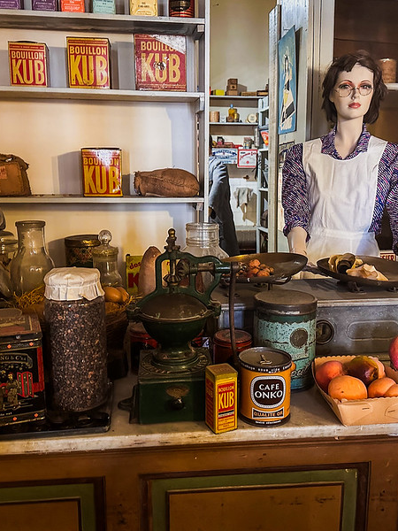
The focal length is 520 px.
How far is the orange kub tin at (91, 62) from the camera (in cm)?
220.3
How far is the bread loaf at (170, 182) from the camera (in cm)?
233.2
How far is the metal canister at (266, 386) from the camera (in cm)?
113.8
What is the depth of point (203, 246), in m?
1.66
